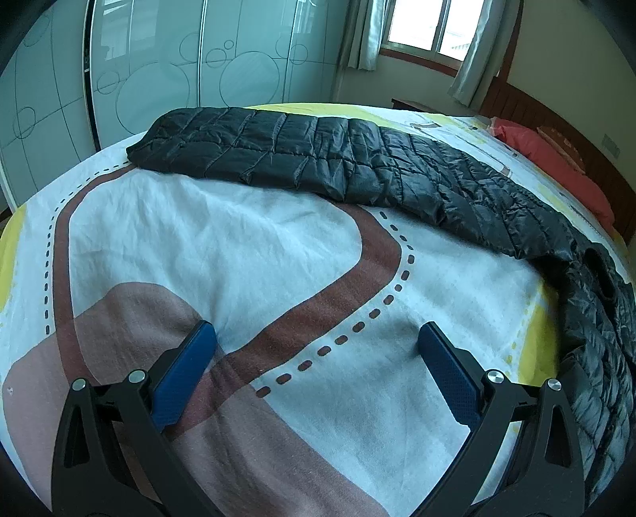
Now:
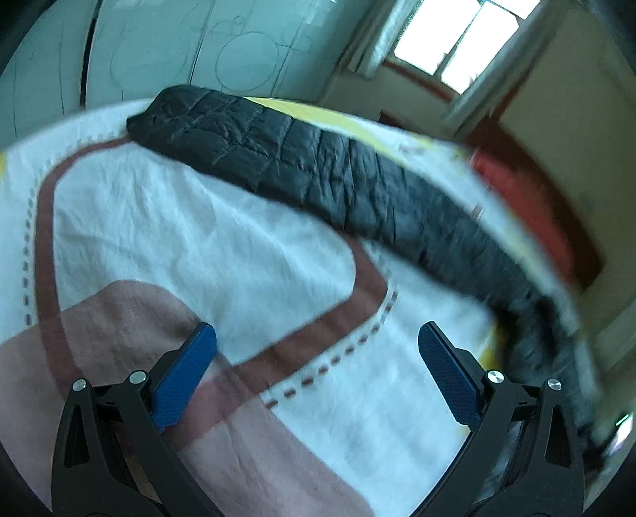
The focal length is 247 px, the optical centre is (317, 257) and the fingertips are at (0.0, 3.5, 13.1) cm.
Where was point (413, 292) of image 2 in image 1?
[435, 254]
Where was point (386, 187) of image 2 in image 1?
[392, 156]
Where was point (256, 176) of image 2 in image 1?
[249, 169]
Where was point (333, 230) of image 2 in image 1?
[334, 203]
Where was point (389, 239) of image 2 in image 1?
[398, 203]
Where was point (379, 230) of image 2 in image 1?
[383, 195]
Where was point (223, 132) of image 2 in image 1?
[216, 139]
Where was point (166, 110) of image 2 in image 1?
[162, 134]
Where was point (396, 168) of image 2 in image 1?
[403, 137]
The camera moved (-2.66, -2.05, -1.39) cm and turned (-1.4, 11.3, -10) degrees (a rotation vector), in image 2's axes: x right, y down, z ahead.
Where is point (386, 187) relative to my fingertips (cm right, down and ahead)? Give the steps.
Same point in image 1: (392, 156)
Lens distortion: too large to triangulate
Estimated depth ≈ 24.3 cm
Right of the camera ≈ 7.2 cm
Down from the camera ≈ -7.3 cm
From the fingertips = (right, down, depth) - fingertips = (7.2, -7.3, 24.3) - (0.0, 3.5, 13.1) = (7.2, -10.8, 11.2) cm
Is that point where the fingertips would close? no
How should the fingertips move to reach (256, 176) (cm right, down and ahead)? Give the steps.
Same point in image 1: (249, 169)
Lens distortion: small
With the camera's turn undone = (249, 169) rotated by (1.4, -11.3, 10) degrees = (211, 140)
Shift in x = 211 - 256 = -45 px
Pixels from centre = 211 - 317 = -106 px
Depth = (focal length · move right - pixels from centre · move ahead) / shift = (247 · (-2.66) - (-106) · (-1.39)) / (-45) = (-657.02 - 147.34) / (-45) = -804.36 / (-45) = 17.9 cm
Right of the camera ≈ -4.7 cm
Down from the camera ≈ -6.3 cm
From the fingertips = (right, down, depth) - fingertips = (-4.7, -6.3, 17.9) - (0.0, 3.5, 13.1) = (-4.7, -9.8, 4.8) cm
Is that point where the fingertips would close? no
